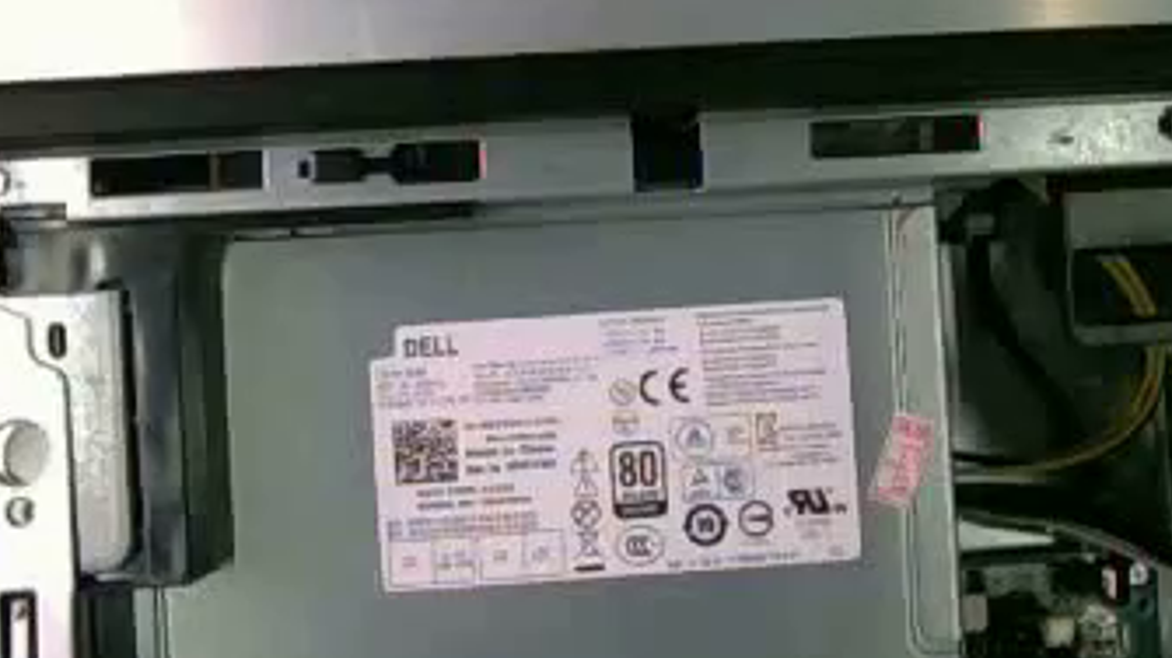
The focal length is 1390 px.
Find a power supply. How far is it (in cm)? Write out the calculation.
Pixel: (561, 477)
Edges: (233, 471), (942, 432)
Span in the image = sqrt((942 - 233)^2 + (471 - 432)^2) = 710 px
Physical span: about 11.5 cm
Distance = focal length * physical span / span in the image = 1390 * 11.5 / 710 = 22.5 cm
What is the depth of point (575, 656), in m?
0.223
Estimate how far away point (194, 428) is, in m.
0.215
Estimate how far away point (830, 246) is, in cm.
22.5
